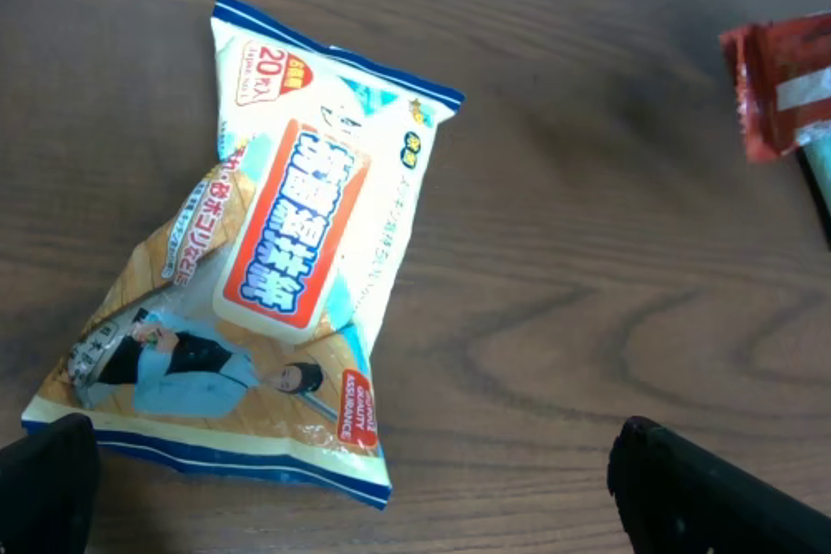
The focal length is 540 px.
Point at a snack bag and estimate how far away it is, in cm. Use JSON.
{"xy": [211, 371], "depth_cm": 20.4}
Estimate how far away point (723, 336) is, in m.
0.330
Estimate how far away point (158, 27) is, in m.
0.307
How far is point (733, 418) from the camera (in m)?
0.305
